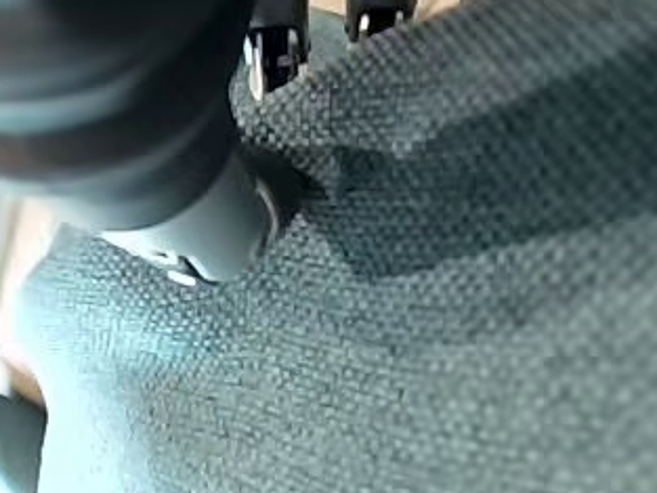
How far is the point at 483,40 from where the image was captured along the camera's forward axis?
10.5 centimetres

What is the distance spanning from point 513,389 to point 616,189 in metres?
0.031

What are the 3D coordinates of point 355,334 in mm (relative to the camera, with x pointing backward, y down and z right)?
(-113, 15, 5)

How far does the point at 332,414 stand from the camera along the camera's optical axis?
0.376 ft

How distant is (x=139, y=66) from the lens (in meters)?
0.063

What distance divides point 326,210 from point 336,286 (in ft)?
0.044

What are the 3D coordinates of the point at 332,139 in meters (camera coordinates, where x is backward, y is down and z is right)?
(-0.116, -0.019, 0.001)

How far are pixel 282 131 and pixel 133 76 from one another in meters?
0.059

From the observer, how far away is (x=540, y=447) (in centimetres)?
9.6

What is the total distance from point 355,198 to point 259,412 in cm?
4.4

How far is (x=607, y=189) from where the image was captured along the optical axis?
0.095 m

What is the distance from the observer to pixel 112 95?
0.065 m

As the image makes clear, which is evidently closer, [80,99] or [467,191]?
[80,99]

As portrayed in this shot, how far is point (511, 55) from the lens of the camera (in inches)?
4.05

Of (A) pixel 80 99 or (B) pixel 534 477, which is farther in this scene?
(B) pixel 534 477

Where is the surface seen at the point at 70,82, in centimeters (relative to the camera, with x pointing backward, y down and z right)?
(-6.1, -1.6, -2.5)

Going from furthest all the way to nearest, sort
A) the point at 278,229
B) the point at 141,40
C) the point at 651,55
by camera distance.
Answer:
the point at 278,229, the point at 651,55, the point at 141,40

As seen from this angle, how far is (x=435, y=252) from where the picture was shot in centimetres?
10.6

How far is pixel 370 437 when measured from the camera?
0.111m

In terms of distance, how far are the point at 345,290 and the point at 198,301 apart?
3.2 cm

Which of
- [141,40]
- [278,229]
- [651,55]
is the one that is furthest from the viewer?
[278,229]

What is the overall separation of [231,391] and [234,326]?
1.2 centimetres
